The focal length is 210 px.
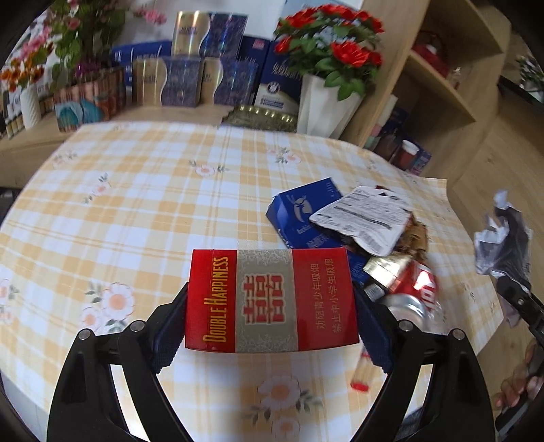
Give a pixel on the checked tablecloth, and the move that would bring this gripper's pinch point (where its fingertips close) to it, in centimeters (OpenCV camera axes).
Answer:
[136, 221], offset (-16.2, -4.0, 8.6)

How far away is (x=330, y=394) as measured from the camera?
0.15m

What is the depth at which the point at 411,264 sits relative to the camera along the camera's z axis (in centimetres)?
18.9

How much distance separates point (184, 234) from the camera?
0.738 ft

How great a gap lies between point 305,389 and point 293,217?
18.8 centimetres

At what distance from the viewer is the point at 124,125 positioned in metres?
0.35

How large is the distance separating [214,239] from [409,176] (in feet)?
2.18

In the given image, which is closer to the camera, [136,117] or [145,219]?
[145,219]

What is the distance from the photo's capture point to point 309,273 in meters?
0.10

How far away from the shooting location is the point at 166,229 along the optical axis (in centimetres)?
22.2

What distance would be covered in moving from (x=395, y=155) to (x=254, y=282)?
73.1 cm

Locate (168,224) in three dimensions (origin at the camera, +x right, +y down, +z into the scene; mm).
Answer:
(-121, -2, 227)

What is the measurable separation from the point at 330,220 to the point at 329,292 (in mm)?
152

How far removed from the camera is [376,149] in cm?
61.5

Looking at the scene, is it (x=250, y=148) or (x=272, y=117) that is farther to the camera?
(x=272, y=117)

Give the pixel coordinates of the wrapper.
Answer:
(503, 235)

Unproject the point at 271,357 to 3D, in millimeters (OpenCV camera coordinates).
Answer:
(1, 119, 163)

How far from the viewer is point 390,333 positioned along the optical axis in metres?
0.07

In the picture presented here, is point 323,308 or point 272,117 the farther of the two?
point 272,117
